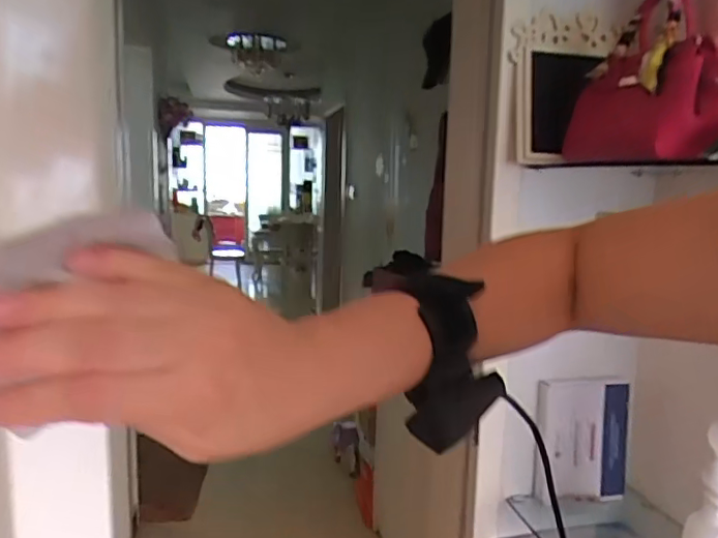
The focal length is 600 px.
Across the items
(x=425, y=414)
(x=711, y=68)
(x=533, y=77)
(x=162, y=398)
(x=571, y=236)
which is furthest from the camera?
(x=533, y=77)

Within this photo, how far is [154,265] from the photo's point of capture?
257 mm

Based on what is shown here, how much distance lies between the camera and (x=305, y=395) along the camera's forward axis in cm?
30.1

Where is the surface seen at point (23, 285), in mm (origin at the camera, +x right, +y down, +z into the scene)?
(-131, 6, 233)

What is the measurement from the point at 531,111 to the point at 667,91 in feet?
0.797

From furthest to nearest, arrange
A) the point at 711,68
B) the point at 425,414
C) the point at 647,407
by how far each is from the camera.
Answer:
1. the point at 647,407
2. the point at 711,68
3. the point at 425,414

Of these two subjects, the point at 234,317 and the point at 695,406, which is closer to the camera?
the point at 234,317

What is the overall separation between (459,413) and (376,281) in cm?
188.9

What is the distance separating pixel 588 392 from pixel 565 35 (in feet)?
2.242

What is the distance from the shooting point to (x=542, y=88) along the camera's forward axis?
1067 millimetres

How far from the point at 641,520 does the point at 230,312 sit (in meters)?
1.196

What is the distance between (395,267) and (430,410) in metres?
1.944

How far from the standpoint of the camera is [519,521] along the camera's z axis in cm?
119.0

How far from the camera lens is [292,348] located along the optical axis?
0.971 ft

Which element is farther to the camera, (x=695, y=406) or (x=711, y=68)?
(x=695, y=406)

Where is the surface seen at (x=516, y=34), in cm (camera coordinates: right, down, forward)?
(28.8, -42.8, 108.8)

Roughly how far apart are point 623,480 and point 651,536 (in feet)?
0.380

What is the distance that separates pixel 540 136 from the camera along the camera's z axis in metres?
1.087

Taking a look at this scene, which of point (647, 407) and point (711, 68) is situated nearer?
point (711, 68)

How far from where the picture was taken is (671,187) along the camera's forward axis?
1156 mm

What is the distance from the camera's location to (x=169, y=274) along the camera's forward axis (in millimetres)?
260

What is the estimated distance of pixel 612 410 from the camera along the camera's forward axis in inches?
46.22

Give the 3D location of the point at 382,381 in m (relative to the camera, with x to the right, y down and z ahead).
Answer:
(0.013, 0.064, 0.337)
